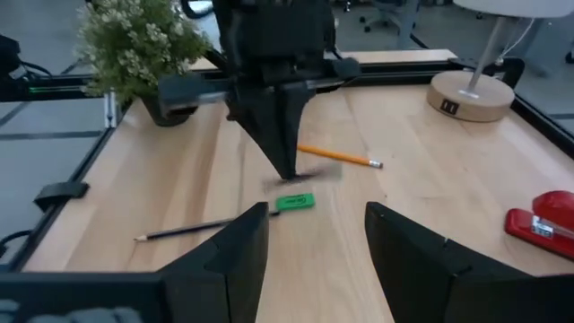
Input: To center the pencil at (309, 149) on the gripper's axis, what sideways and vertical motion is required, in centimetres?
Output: 2.1 right, 8.5 down
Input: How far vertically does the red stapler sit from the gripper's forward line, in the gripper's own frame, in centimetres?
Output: 12.6 down
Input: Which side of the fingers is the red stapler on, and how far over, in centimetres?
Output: 27.4 right
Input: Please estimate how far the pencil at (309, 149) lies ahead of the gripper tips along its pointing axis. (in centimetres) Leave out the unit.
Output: 33.6
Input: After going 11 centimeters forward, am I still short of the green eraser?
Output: yes
